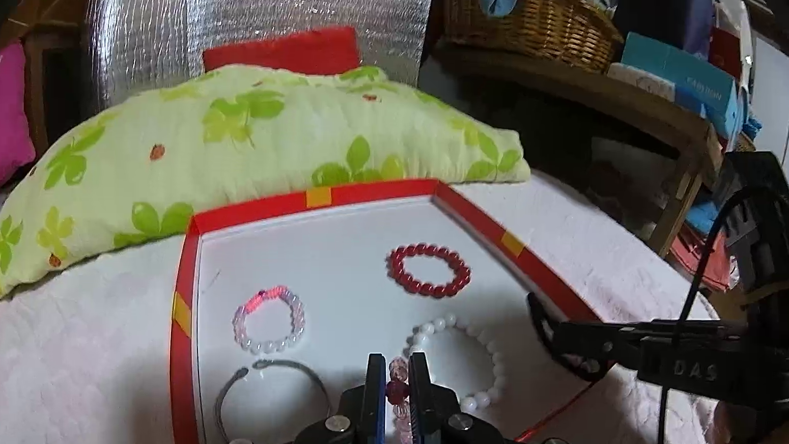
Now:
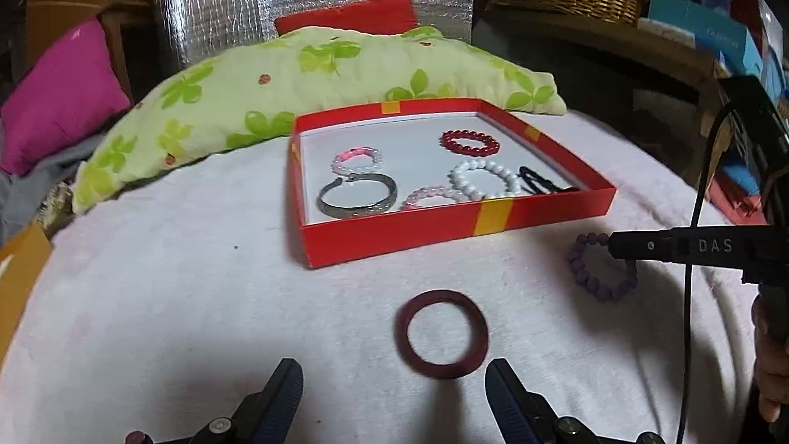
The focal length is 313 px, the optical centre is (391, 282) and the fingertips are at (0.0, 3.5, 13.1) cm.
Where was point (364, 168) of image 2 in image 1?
[278, 346]
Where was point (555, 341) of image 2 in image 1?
out of view
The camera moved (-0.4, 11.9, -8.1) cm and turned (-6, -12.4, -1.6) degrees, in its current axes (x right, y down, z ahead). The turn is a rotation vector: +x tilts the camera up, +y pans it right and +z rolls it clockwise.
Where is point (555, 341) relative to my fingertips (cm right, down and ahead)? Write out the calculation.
In image 1: out of view, so can't triangulate
Estimated depth ≈ 15.4 cm
Right of the camera ≈ 9.1 cm
Down from the camera ≈ 3.3 cm
Offset = (right, down, depth) − fingertips = (9.1, 3.3, 15.4) − (0.0, 3.5, 13.1) = (9.1, -0.2, 2.3) cm
Between the fingers? no
